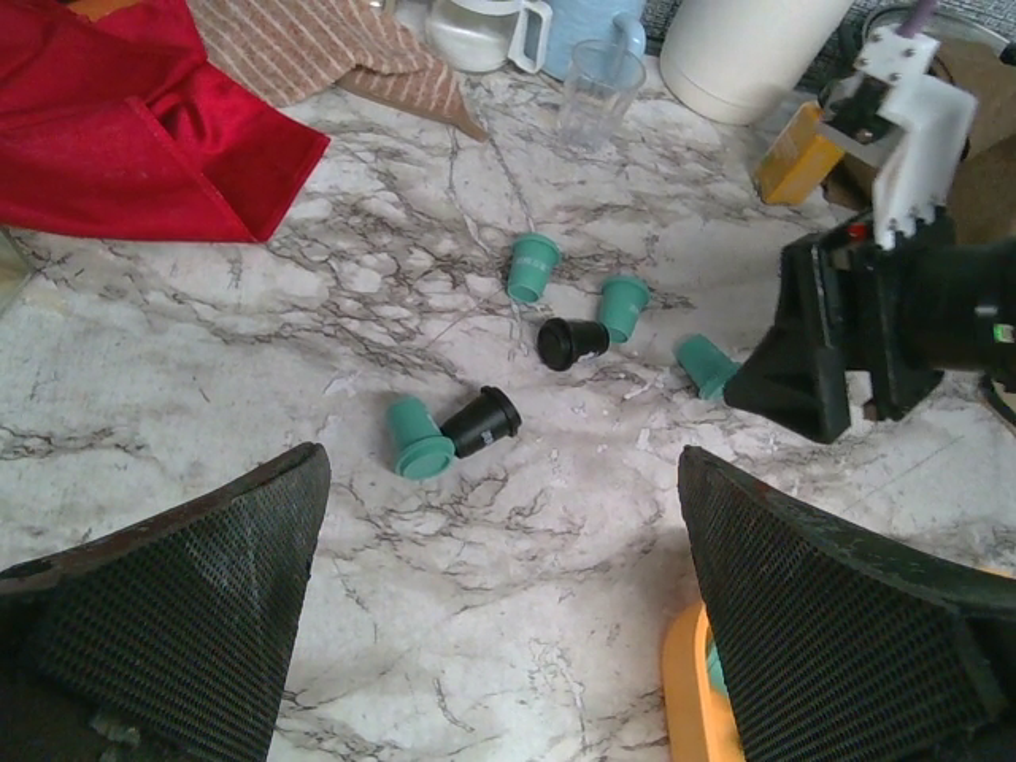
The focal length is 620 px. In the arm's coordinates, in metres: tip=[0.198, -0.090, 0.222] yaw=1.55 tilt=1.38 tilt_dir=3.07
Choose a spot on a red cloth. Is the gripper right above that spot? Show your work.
Red cloth: at (132, 142)
Spot straight below the gripper: (402, 602)
Error right in the image ≈ -0.187 m
Error up in the image ≈ 0.252 m
Image right, in the arm's axes = (cos(yaw), sin(yaw)) = (cos(1.55), sin(1.55)) = (0.021, 1.000)
Image up, in the arm's axes = (-sin(yaw), cos(yaw)) = (-1.000, 0.021)
Move = error right × image right + error up × image up = -0.187 × (0.021, 1.000) + 0.252 × (-1.000, 0.021) = (-0.256, -0.182) m
New position = tip + move = (0.198, -0.090) + (-0.256, -0.182) = (-0.058, -0.272) m
Distance to move = √((-0.256)² + (-0.182)²) = 0.314 m
Lined up (within 0.02 m)? 0.314 ≥ 0.02, so no
